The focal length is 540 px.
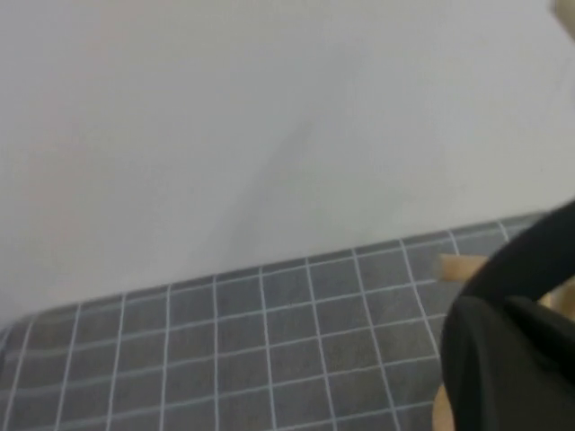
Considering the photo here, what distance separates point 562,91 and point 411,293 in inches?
9.17

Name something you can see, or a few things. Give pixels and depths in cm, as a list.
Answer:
- wooden peg [461,266]: 25.0 cm

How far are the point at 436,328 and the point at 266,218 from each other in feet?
0.650

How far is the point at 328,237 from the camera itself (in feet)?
1.948

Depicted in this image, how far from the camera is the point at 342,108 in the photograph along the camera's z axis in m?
0.483

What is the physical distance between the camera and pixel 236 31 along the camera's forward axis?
0.428 m

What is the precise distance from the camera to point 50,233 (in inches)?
21.58

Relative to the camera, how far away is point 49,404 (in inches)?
21.49

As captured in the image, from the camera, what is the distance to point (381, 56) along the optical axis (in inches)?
17.86

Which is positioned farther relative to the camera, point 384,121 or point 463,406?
point 384,121

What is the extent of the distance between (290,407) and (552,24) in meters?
0.393

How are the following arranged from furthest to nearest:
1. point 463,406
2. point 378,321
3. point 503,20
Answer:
point 378,321, point 503,20, point 463,406

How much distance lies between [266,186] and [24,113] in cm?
21.8

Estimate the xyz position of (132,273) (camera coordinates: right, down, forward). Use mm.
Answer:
(-171, 57, 599)

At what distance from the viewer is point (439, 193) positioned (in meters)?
0.565

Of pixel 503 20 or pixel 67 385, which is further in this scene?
pixel 67 385

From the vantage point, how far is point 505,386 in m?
0.077

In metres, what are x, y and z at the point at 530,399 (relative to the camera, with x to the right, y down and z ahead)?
(0.032, 0.024, 0.073)
